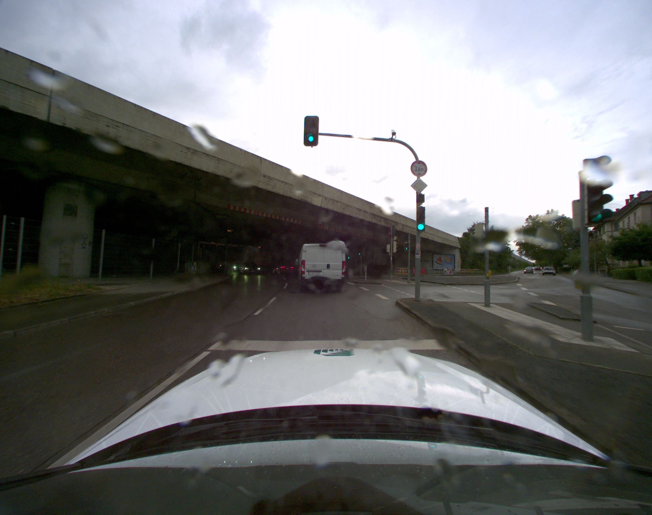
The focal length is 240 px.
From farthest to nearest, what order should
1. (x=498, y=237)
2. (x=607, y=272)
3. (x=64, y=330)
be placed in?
1. (x=498, y=237)
2. (x=607, y=272)
3. (x=64, y=330)

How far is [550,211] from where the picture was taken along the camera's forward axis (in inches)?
2779

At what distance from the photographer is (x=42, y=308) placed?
641cm

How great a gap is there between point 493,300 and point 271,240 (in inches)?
1178

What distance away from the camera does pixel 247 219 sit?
18305 mm

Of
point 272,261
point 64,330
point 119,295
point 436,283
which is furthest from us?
point 272,261

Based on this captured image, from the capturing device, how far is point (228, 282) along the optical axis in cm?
1591

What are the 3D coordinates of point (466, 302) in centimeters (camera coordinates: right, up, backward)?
(478, -162, -860)

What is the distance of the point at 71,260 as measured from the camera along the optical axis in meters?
10.7

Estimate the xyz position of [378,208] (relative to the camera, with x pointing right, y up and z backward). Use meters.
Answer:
(4.47, 4.39, -22.82)

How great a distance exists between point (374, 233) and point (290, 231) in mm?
9220

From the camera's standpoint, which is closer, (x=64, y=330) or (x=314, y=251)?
(x=64, y=330)

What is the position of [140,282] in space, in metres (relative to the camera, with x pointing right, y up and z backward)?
(-8.83, -1.21, -11.34)

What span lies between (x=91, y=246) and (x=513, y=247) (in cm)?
8137

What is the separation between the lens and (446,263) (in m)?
42.8

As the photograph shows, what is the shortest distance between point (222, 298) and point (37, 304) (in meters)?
4.66

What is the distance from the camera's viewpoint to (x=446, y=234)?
36982 millimetres

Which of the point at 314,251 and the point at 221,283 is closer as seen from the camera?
the point at 314,251

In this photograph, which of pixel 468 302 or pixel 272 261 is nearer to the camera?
pixel 468 302

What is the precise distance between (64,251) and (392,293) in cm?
1448

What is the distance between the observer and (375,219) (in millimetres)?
22474

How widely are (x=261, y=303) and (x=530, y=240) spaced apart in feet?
277

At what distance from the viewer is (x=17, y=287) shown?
6.76 meters
